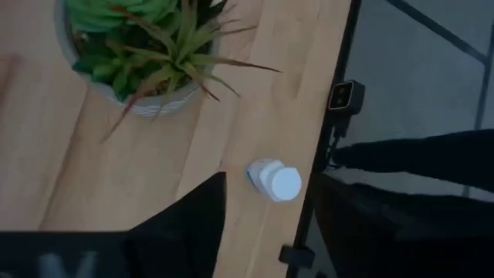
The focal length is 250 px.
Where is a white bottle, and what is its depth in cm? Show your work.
Location: (275, 178)
Edge pixels: (266, 195), (281, 163)
Size in the image = √((281 − 266)² + (195 − 163)²) = 35 px
Real size ≈ 4.6 cm
Distance = focal length × real size ÷ size in the image = 250 × 4.6 ÷ 35 = 32.9 cm
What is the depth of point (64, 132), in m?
0.296
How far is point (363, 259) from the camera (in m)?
0.067
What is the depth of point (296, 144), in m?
0.406
